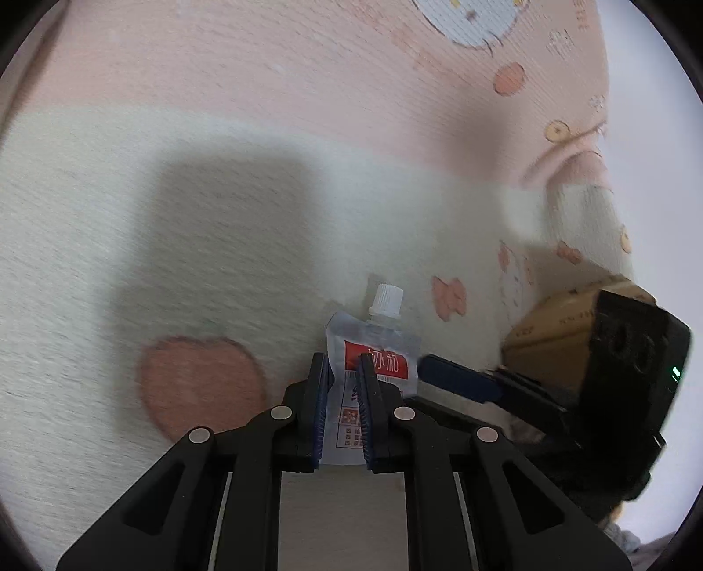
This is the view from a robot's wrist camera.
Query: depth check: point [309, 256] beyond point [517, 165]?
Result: no
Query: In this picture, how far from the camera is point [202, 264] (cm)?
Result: approx. 11.9 centimeters
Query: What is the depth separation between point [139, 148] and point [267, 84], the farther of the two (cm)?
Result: approx. 5.0 centimeters
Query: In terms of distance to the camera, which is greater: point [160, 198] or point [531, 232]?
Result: point [531, 232]
